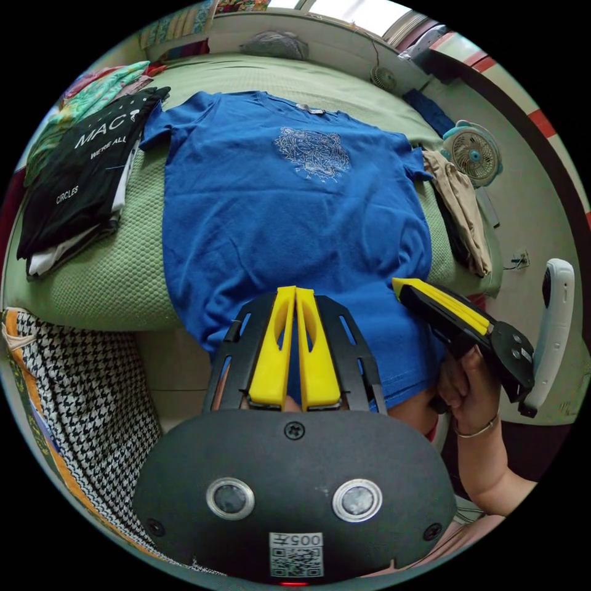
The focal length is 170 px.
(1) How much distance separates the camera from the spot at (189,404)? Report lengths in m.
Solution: 0.596 m
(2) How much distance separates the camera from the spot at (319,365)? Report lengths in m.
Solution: 0.075 m
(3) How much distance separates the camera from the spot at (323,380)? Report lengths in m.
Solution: 0.069 m
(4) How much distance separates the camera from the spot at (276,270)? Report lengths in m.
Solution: 0.221 m
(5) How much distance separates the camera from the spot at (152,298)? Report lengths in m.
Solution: 0.186 m
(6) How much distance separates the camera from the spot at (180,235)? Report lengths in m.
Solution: 0.188 m
